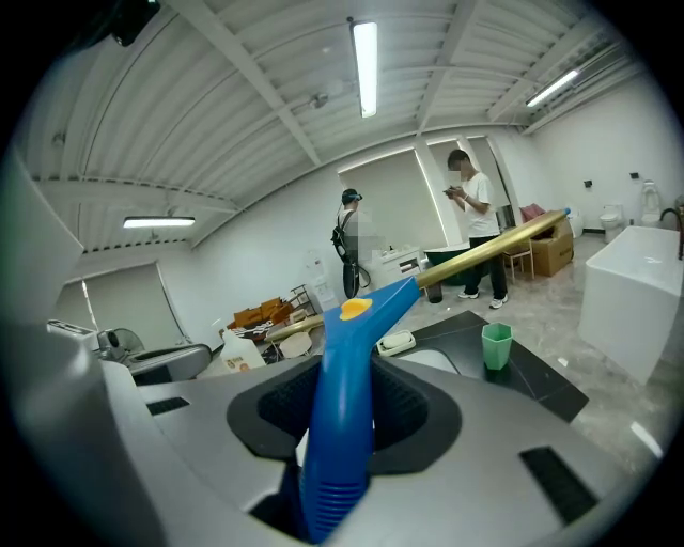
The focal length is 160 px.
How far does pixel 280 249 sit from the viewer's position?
320.2 centimetres

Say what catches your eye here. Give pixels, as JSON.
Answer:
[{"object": "squeegee", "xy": [354, 353]}]

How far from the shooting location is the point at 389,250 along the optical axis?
3.014 m

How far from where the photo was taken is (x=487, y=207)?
48.40 inches

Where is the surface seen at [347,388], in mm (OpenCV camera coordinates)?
(0, 61, 77)

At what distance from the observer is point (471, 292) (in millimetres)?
1891

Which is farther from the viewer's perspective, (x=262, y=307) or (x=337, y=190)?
(x=262, y=307)

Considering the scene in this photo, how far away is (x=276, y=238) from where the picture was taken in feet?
10.392

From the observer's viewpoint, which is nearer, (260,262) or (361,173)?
(361,173)

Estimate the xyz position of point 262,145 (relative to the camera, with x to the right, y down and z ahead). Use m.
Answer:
(-1.238, -1.892, 1.794)

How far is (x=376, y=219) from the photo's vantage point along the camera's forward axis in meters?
2.982

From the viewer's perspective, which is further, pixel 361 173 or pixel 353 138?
pixel 361 173

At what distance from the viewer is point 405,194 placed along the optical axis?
284.6 centimetres

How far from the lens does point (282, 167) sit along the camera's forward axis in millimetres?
2531

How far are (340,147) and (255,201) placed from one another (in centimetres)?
195.9

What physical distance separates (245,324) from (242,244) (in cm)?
188.5

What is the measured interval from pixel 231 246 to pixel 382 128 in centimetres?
401.1

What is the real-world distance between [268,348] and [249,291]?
1.641 meters
